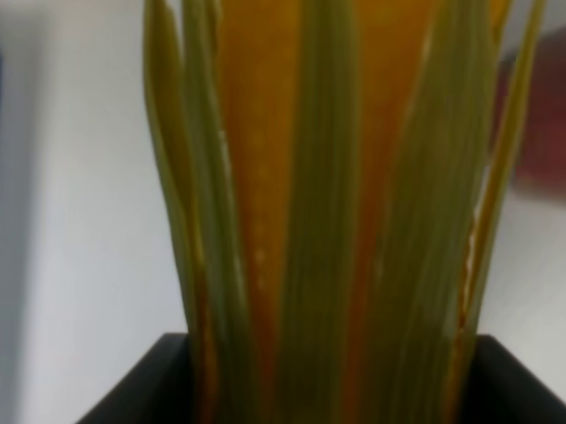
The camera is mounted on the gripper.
1. How much distance separates the camera from pixel (80,316), in inches?
10.6
2. Looking at this photo, what's the depth of pixel (18,191), in inches?
10.3
3. Where along the depth axis is pixel (2,130), counting from the camera, in inches?
10.1
4. From where this photo was taken, how far away is pixel (30,113), in inches?
10.1
5. Estimate, in the real 3D scene, the distance from pixel (80,65) to pixel (18,191). In inches, please.
2.1
6. So how far away from us is pixel (80,65) in this picture, in inches?
10.1
7. Quick one: depth of pixel (16,327), in inches?
10.6
